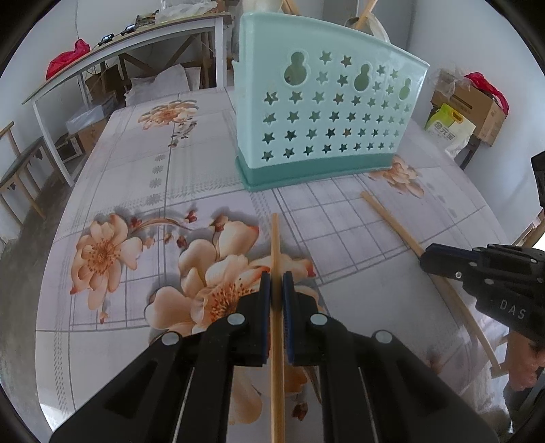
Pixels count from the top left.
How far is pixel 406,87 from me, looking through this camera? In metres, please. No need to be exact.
0.13 m

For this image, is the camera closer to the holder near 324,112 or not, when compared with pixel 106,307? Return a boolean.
False

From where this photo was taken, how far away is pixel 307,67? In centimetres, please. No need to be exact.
11 cm

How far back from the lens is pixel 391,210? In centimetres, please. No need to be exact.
18 cm

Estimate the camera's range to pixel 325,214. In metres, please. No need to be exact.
0.17 m

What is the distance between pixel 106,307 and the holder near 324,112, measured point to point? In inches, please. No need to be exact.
8 in

